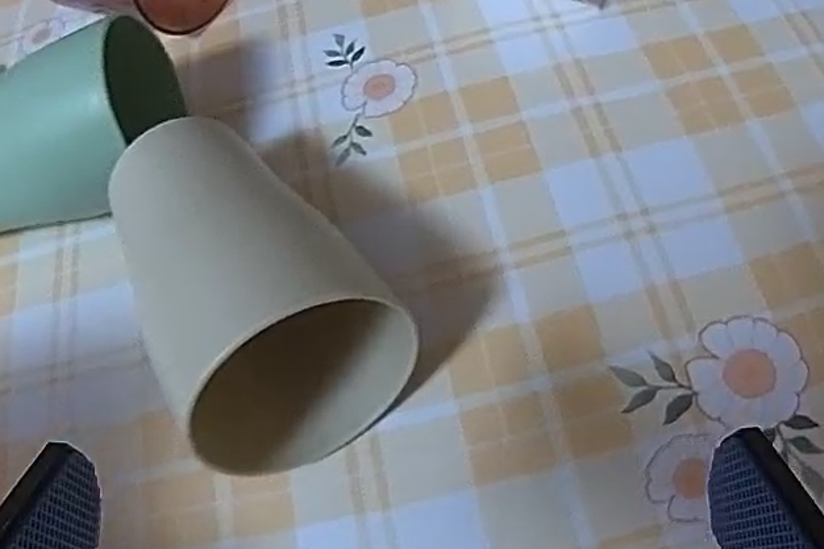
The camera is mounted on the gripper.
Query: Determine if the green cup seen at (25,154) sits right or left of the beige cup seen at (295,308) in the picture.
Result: left
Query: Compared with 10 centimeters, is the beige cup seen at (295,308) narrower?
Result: yes
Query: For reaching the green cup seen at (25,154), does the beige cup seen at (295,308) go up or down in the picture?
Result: up
